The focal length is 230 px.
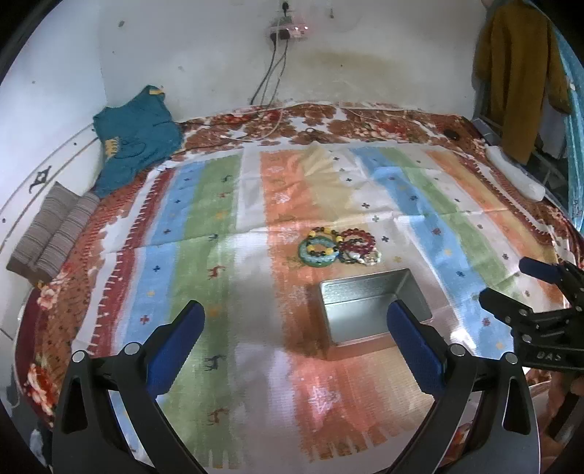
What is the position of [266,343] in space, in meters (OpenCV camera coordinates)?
(-0.040, 0.140, 0.281)

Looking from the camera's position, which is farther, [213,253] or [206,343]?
[213,253]

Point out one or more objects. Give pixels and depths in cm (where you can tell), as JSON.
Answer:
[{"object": "yellow-and-dark beaded bracelet", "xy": [326, 237]}, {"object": "red beaded bracelet", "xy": [360, 241]}, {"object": "teal garment", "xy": [135, 139], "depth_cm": 67.7}, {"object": "floral bedsheet", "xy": [365, 120], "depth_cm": 87.3}, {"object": "folded striped cloth", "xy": [58, 236]}, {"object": "white roll", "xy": [518, 175]}]

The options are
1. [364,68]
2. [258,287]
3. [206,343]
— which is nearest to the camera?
[206,343]

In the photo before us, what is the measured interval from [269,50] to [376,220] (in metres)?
0.901

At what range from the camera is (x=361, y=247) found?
0.411 metres

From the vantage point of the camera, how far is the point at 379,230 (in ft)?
1.465

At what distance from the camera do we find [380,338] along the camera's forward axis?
0.237 metres

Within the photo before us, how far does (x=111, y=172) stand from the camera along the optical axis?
0.602m

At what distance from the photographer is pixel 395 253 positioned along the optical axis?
401 mm

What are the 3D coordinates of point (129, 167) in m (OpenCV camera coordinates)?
(-0.619, -0.272, 0.635)

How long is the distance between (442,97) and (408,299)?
1.273m

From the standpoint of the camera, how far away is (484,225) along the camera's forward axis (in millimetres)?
460

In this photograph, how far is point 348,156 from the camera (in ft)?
2.228

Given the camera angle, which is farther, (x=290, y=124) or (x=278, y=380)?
(x=290, y=124)

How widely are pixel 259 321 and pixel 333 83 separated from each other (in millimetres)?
1064

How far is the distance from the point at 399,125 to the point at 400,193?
1.855 feet

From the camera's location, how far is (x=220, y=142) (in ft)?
2.547
